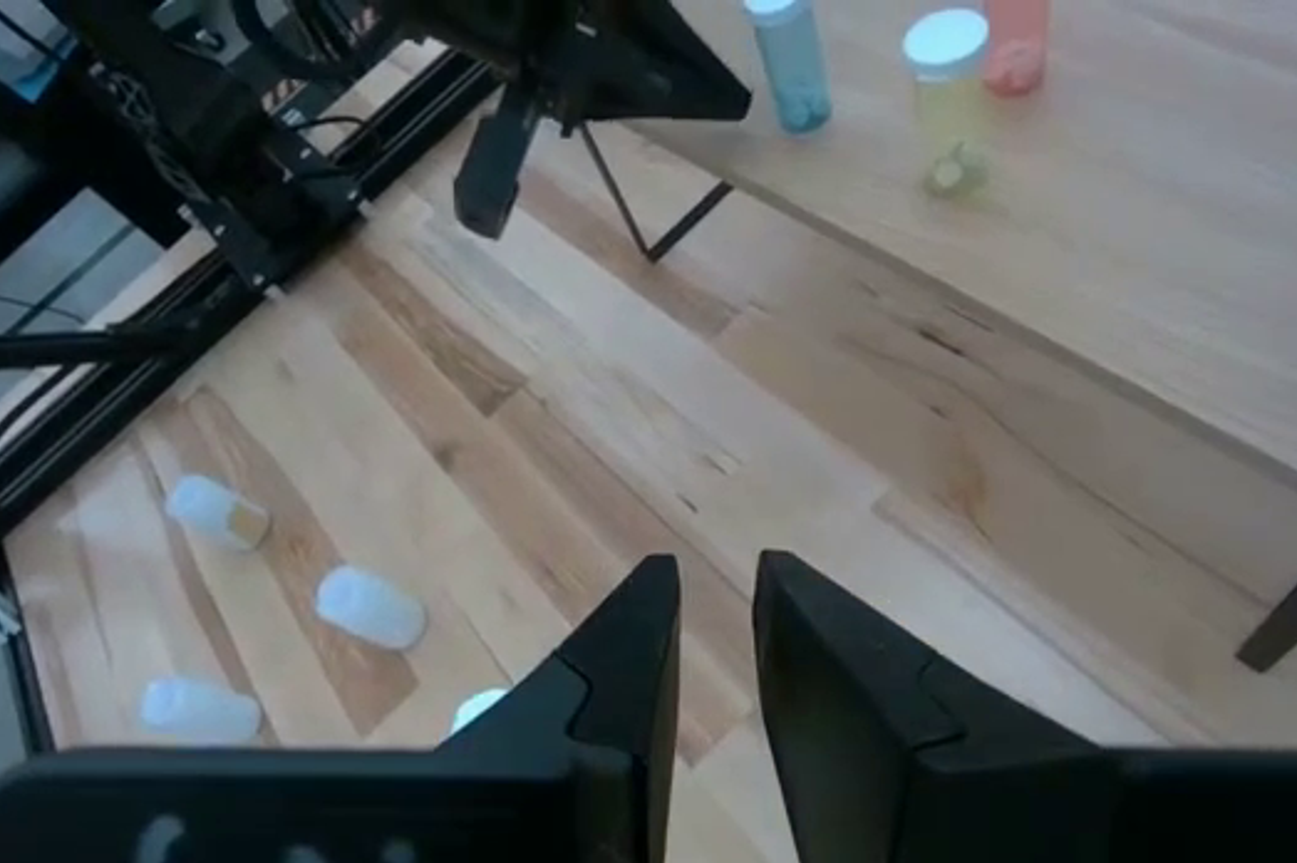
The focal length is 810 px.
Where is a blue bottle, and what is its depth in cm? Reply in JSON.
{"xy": [799, 112], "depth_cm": 34.7}
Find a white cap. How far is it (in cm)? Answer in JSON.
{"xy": [938, 45], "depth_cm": 26.3}
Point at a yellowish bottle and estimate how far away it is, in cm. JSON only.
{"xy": [960, 112], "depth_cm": 28.3}
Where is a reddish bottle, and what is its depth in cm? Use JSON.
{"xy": [1005, 75], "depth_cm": 31.8}
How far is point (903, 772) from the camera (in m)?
0.06
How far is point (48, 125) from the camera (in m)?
0.89
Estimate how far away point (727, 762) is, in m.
0.38
